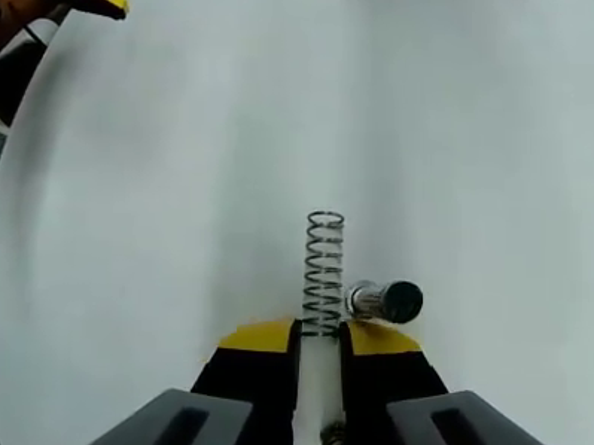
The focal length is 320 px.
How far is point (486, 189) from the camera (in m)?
0.15
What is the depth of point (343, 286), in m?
0.13
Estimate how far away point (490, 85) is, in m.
0.17
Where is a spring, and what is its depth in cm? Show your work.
Position in the image: (323, 244)
Edge pixels: (321, 335), (324, 211)
Apparent size = √((324 - 321)² + (335 - 211)²) = 124 px
Actual size ≈ 5.5 cm
Depth = focal length × actual size / apparent size = 320 × 5.5 / 124 = 14.2 cm
